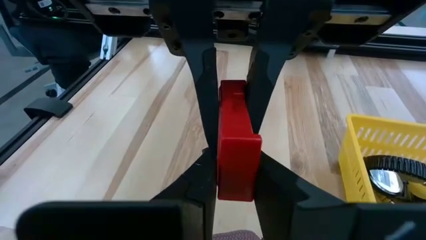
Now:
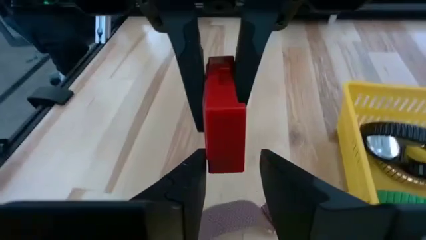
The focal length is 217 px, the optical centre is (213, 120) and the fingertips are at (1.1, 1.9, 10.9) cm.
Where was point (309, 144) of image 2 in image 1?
[310, 174]
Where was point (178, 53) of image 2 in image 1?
[196, 77]
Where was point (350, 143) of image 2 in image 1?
[353, 174]
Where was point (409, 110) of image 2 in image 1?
[410, 146]
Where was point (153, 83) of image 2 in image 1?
[155, 102]
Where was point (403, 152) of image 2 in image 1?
[406, 188]
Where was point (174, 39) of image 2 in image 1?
[192, 63]
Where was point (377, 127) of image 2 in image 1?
[380, 161]
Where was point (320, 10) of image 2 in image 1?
[327, 44]
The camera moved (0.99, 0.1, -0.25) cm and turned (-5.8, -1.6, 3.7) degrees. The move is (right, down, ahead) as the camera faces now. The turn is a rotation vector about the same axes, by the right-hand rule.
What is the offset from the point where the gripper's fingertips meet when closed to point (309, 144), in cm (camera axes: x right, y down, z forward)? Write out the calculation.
Match in image 1: (310, 174)
Lens distortion: small
With the camera's turn undone = (310, 174) rotated by (5.8, 1.6, -3.7) degrees = (318, 145)
Parallax in x = 318 - 309 = 9 px, too small to triangulate
Depth by eye ~ 23.9 cm
Right of the camera = (x - centre x) * depth / focal length = (309 - 213) * 23.9 / 217 = 10.6 cm
Down from the camera = (y - centre y) * depth / focal length = (144 - 120) * 23.9 / 217 = 2.6 cm
Offset = (right, down, depth) - fingertips = (10.6, 2.6, 23.9) - (1.1, 1.9, 10.9) = (9.5, 0.7, 13.0) cm
Would closing now pinch that exact spot? no
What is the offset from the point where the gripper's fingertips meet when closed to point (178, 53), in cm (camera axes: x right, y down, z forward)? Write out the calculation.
Match in image 1: (196, 77)
Lens distortion: small
With the camera's turn undone = (196, 77) rotated by (5.8, 1.6, -3.7) degrees = (198, 55)
Parallax in x = 198 - 178 = 20 px
Pixels from centre = 198 - 213 = -15 px
Depth = (focal length * move right - pixels from centre * move ahead) / parallax = (217 * 0.99 - (-15) * (-0.25)) / 20 = (214.83 - 3.75) / 20 = 211.08 / 20 = 10.6 cm
Right of the camera = (x - centre x) * depth / focal length = (178 - 213) * 10.6 / 217 = -1.7 cm
Down from the camera = (y - centre y) * depth / focal length = (53 - 120) * 10.6 / 217 = -3.3 cm
Offset = (right, down, depth) - fingertips = (-1.7, -3.3, 10.6) - (1.1, 1.9, 10.9) = (-2.8, -5.2, -0.3) cm
Would closing now pinch that exact spot? no
